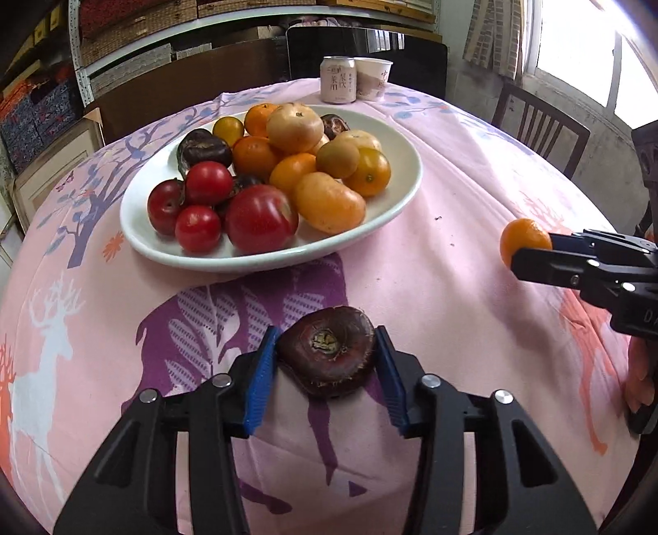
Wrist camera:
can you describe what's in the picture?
a black gripper holds a dark brown round item over a table with a pink patterned tablecloth, with a white plate of colorful tomatoes and other produce behind it and a second gripper holding a small orange item on the right.
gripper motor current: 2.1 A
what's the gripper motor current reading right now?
it's 2.1 A
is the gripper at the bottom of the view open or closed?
it's partly open, with its jaws closed around a dark brown round item.
From this vantage point, how far off is the dark brown fruit located at (326, 358)? (Unit: centimetres)
10.2
how far away is pixel (179, 343) from the camera in this shot
(Unit: centimetres)
12.3
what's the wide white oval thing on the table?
it's a plate piled with tomatoes and other round produce.
Tell me the distance between the dark brown fruit located at (326, 358) and pixel (412, 420). (Unit: centimetres)
4.7
How much further from the lens than pixel (412, 420) is pixel (311, 65)? (Unit: centimetres)
77.1
